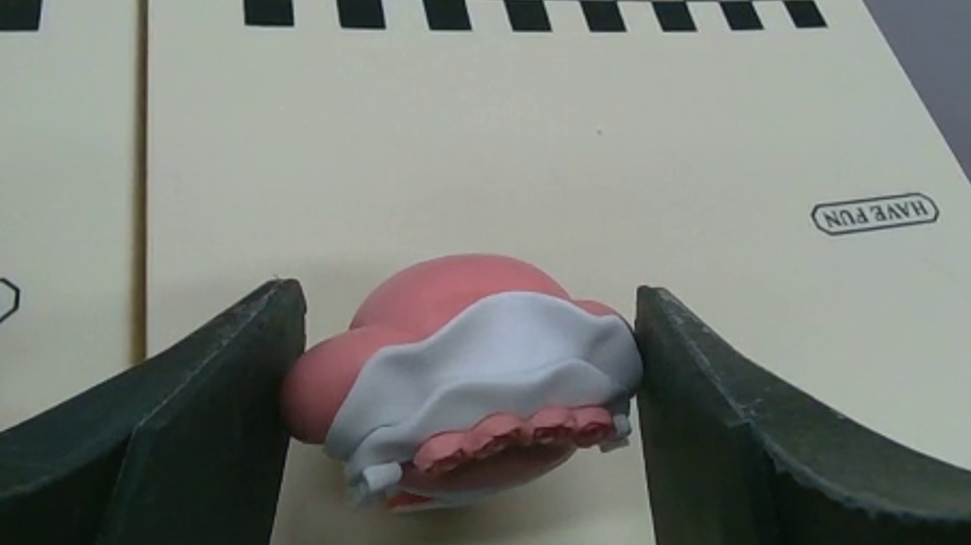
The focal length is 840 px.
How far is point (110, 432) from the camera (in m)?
0.080
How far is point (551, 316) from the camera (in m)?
0.119
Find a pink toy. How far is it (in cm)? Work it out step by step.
Location: (472, 376)
Endpoints: (298, 439), (618, 316)
Span in the image = √((618 − 298)² + (439 − 316)²) = 343 px
Real span ≈ 5.0 cm
Distance = focal length × real span / span in the image = 840 × 5.0 / 343 = 12.2 cm
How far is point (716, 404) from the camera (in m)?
0.088
